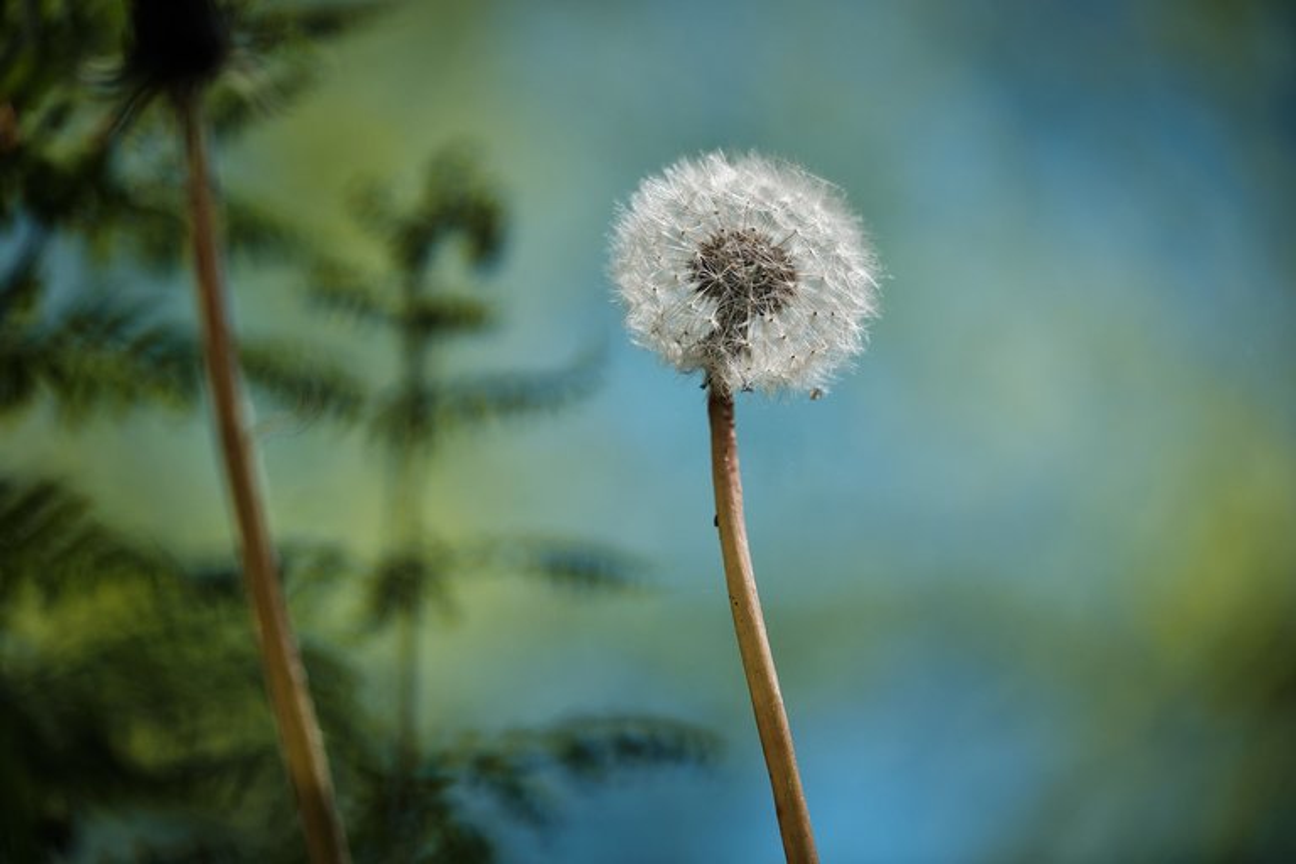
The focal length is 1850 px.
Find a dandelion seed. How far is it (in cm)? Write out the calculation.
Pixel: (746, 274)
Endpoints: (618, 220), (864, 328)
Size in the image = √((864 - 618)² + (328 - 220)²) = 269 px
Actual size ≈ 4.4 cm
Distance = focal length · actual size / size in the image = 1850 · 4.4 / 269 = 30.3 cm
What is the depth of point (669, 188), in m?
0.304
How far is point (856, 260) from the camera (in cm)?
30.6
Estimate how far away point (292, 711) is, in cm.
30.3
